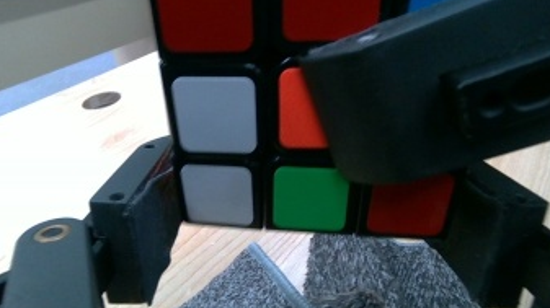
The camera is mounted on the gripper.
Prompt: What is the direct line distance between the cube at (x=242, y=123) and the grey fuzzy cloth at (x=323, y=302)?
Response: 15.7cm

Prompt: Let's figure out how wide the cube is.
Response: 1.7cm

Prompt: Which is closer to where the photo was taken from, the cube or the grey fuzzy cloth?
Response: the cube

